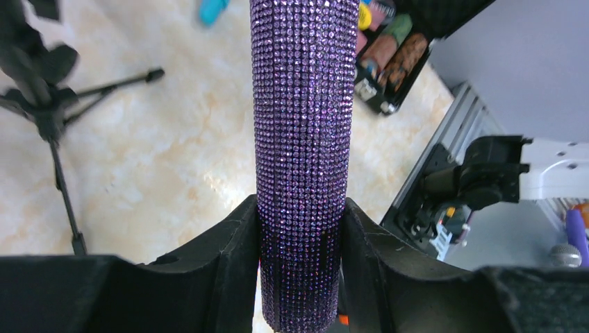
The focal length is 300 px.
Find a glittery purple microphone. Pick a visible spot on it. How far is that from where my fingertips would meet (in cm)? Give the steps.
Where the fingertips would meet: pixel (299, 205), depth: about 14.9 cm
Glittery purple microphone: pixel (303, 29), depth: about 9.0 cm
Forward = object depth - fingertip depth = 9.0 - 14.9 = -5.9 cm
Right of the fingertips: about 0.1 cm
Down from the fingertips: about -6.1 cm
Distance = sqrt(forward^2 + right^2 + down^2) = sqrt((-5.9)^2 + 0.1^2 + (-6.1)^2) = 8.5 cm
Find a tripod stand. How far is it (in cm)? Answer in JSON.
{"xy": [37, 67], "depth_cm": 15.0}
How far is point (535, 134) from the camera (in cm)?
65.5
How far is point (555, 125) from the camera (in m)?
0.619
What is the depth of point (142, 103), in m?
0.312
